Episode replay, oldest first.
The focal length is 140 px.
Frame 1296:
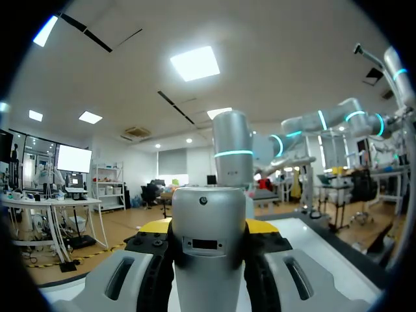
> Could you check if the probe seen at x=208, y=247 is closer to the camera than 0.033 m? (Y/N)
N.
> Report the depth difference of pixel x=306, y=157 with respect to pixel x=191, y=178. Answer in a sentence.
Depth difference is -3.59 m.
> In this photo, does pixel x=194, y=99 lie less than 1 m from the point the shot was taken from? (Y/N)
N.
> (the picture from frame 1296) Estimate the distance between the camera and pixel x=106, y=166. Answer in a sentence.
The depth is 3.68 m.
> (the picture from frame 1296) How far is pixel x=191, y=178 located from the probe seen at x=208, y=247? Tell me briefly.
Looks like 5.31 m.
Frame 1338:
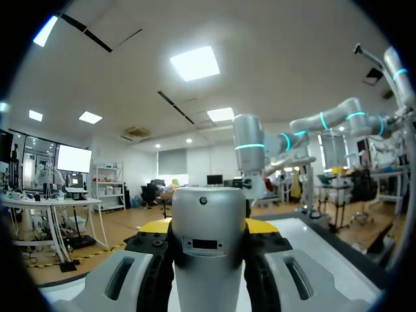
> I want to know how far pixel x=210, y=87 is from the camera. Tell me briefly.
Roughly 2.30 m.
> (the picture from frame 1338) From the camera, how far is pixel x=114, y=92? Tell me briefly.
Approximately 1.89 m.
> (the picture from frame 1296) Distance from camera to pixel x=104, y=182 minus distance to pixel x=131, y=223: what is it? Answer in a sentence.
Pixel x=104, y=182 is 0.76 m farther back.
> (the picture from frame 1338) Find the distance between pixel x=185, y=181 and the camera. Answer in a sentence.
I'd estimate 5.33 m.
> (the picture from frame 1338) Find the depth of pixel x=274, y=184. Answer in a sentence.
I'd say 4.19 m.
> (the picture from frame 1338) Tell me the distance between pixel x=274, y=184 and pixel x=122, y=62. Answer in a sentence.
That's roughly 4.98 m.
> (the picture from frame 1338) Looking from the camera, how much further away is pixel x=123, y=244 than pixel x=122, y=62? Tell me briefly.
Looks like 0.24 m.
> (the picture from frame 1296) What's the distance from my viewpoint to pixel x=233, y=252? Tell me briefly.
Around 0.07 m.
